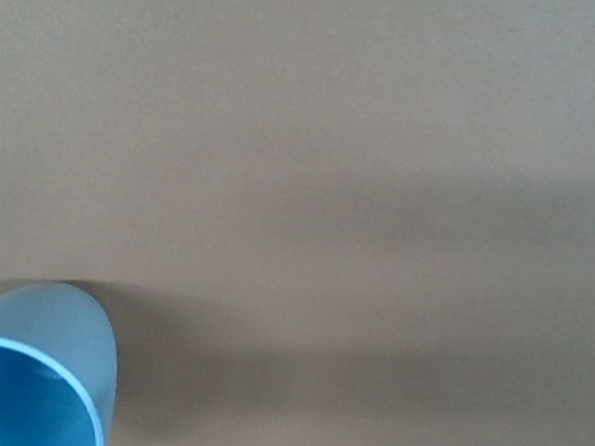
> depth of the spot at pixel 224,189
0.307 metres
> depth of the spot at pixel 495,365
0.340 metres
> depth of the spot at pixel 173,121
0.298 metres
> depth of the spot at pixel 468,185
0.319 metres
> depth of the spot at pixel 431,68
0.306 metres
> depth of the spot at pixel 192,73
0.294 metres
